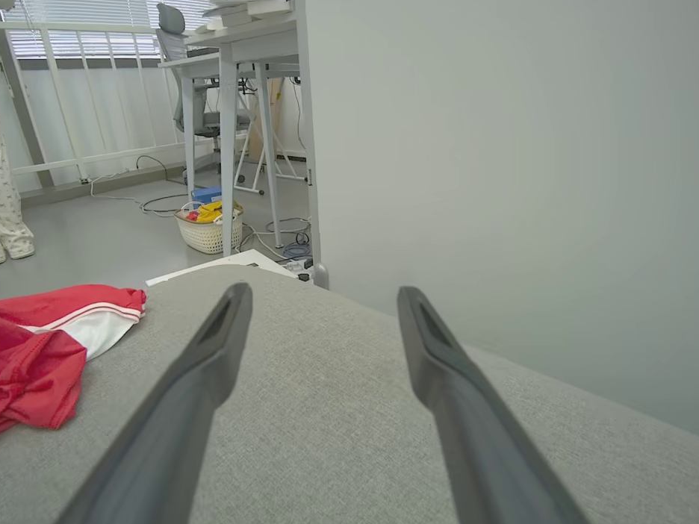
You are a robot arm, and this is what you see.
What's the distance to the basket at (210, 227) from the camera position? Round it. 141 cm
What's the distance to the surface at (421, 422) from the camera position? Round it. 28 cm
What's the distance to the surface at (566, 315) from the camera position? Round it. 51 cm
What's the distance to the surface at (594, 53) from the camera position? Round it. 39 cm
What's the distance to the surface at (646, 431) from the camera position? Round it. 28 cm
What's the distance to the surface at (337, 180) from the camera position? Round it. 70 cm
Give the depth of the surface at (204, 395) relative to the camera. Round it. 8 cm
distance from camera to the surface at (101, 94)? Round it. 250 cm
